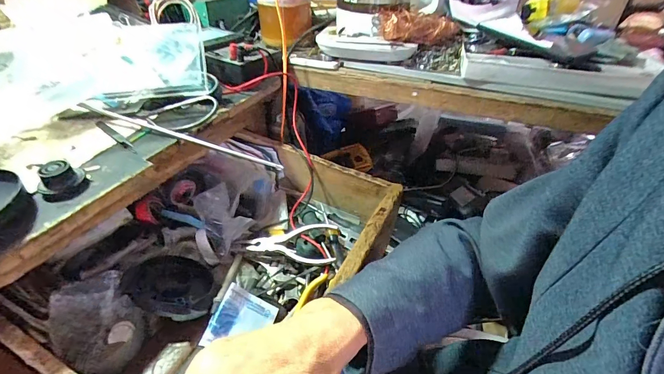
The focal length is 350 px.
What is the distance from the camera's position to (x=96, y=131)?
1.417 feet

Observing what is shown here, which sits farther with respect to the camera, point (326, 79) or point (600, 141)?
point (326, 79)

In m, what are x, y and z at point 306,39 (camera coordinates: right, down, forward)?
(-0.046, -0.264, 0.629)

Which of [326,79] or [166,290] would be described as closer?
[166,290]

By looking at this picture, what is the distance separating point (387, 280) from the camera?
1.017 feet

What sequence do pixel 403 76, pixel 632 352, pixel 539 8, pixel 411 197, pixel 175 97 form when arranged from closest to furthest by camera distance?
1. pixel 632 352
2. pixel 175 97
3. pixel 403 76
4. pixel 539 8
5. pixel 411 197

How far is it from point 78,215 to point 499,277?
39.5cm

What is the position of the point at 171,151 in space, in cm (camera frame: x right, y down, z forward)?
(-19.0, -4.2, 41.7)

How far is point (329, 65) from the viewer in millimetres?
586

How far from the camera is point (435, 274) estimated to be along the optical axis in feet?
1.069

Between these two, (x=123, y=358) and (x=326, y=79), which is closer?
(x=123, y=358)

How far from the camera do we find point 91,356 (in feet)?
1.170

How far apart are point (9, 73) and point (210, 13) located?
333mm

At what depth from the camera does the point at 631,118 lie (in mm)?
234

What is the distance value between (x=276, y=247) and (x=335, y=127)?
0.592m

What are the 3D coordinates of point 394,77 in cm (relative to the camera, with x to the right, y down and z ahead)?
(9.7, -17.1, 54.7)

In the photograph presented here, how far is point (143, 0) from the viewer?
62.6 cm

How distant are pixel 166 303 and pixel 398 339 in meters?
0.255

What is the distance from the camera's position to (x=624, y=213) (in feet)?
0.690

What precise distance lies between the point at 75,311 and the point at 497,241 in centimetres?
42.7

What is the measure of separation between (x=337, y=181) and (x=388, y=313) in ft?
0.947

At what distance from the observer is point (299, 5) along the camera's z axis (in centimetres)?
61.7

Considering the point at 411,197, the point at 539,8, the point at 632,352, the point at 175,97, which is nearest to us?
the point at 632,352
